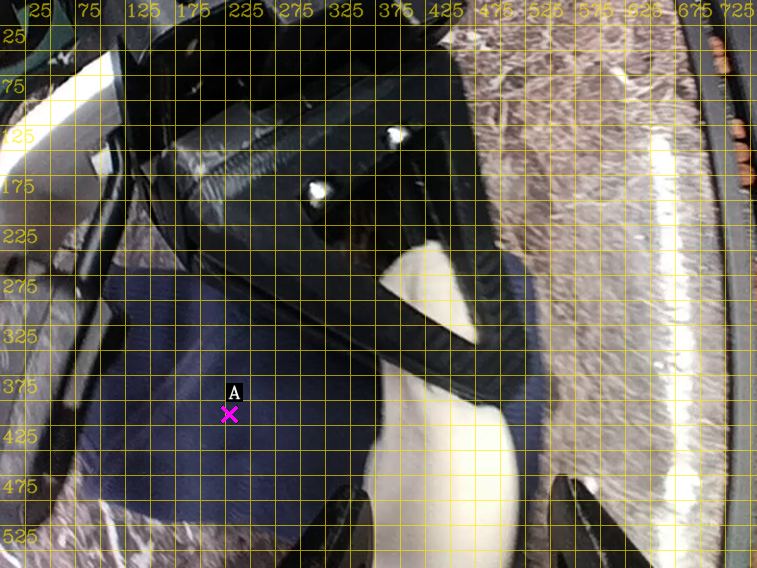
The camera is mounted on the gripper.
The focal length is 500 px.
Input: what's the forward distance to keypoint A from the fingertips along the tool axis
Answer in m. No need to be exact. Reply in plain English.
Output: 0.05 m in the pointing direction.
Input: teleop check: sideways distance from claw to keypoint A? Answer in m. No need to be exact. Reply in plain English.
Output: Maybe 0.07 m to the left.
